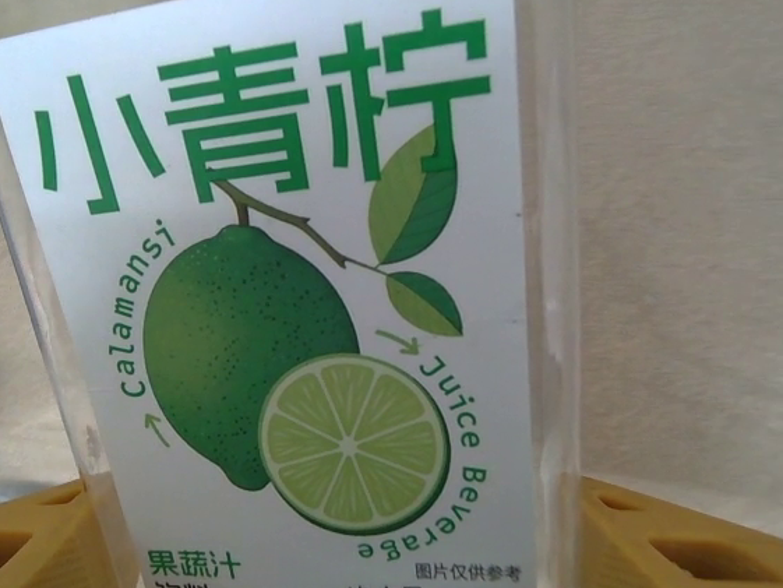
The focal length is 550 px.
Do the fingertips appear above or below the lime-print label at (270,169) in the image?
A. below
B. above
A.
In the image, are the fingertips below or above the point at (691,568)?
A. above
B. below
A.
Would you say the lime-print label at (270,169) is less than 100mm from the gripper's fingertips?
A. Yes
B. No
A.
